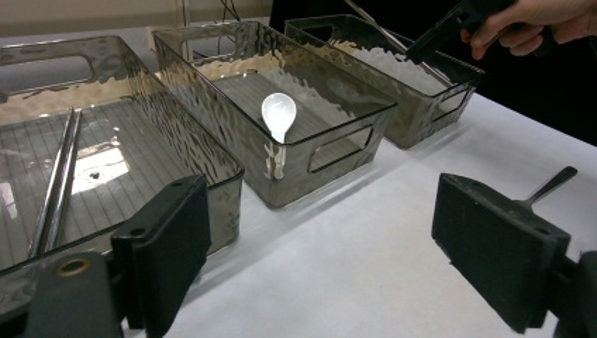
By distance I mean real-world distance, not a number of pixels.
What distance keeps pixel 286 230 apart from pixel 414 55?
0.279 metres

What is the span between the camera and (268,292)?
223mm

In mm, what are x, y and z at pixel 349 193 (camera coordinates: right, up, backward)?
(53, -25, -313)

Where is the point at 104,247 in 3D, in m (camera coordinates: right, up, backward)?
(-0.102, -0.041, -0.160)

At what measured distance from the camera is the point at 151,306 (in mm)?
66

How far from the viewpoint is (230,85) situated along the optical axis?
0.444 m

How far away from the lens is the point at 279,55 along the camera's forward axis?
429 millimetres

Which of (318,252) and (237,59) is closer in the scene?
(318,252)

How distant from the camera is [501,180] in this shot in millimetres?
364

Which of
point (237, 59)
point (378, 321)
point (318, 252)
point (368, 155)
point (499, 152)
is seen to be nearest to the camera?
point (378, 321)

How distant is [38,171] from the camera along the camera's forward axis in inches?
10.78

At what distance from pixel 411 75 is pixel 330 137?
31.0 centimetres

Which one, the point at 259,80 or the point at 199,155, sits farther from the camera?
the point at 259,80

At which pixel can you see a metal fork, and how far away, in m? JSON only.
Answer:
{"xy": [551, 186], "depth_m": 0.366}

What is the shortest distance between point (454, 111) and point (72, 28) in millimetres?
1496

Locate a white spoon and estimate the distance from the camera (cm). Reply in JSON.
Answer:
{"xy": [278, 111], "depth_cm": 37.2}

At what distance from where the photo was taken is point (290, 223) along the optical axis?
27.3 cm

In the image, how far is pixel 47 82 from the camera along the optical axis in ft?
1.162

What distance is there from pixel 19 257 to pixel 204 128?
157 mm
